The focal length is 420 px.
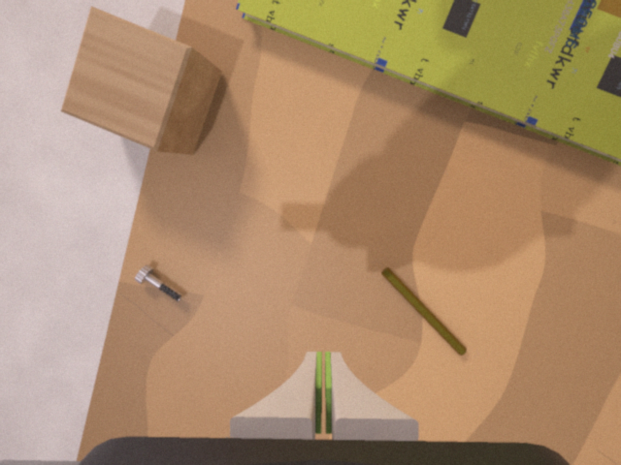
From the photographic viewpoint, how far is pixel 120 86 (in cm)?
16.0

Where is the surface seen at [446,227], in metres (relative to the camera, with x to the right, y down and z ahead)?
(0.064, -0.003, 0.199)

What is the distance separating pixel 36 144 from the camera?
0.210 metres

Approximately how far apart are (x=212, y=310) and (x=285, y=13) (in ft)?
0.470

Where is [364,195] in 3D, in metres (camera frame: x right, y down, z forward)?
(0.025, -0.018, 0.200)

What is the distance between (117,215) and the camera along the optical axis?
0.695 ft

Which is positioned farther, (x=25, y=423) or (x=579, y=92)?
(x=25, y=423)

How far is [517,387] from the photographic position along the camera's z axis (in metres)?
0.207

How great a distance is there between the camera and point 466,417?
212 millimetres

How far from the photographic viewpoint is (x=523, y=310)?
0.661 feet

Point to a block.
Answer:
(140, 84)

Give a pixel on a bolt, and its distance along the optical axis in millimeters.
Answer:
(155, 282), 208 millimeters

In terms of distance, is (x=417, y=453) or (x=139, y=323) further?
(x=139, y=323)

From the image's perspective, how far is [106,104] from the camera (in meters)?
0.162

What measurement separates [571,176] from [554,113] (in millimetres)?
32

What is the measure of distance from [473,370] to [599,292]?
2.69 inches

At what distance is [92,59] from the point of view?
6.29 inches

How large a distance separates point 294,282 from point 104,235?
9.9 centimetres

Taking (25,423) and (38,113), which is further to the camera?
(25,423)
